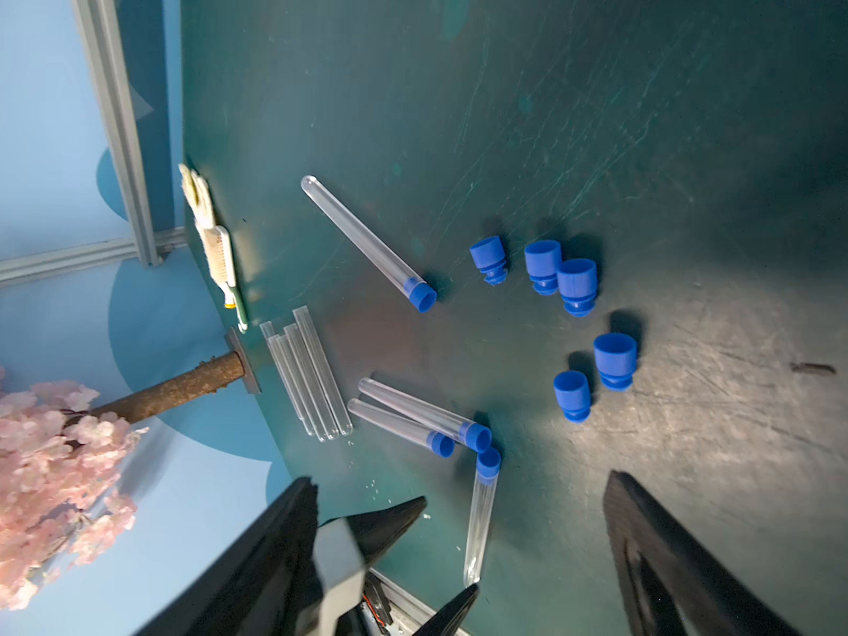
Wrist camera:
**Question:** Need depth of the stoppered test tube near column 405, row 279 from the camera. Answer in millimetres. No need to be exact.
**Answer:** 233

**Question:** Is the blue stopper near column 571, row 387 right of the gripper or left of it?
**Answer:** right

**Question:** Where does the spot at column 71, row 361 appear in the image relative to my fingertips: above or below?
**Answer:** above

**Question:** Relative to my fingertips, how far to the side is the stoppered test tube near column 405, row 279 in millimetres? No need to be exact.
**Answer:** left by 33

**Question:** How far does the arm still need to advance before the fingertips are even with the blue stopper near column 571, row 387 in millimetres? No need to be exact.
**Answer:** 66

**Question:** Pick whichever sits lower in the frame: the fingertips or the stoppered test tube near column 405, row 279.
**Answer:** the fingertips

